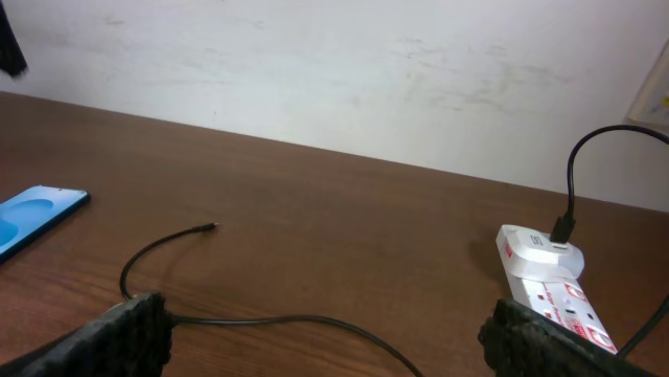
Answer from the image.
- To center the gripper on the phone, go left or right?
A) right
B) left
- B) left
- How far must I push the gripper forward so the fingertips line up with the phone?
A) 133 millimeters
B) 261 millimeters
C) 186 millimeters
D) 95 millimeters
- B) 261 millimeters
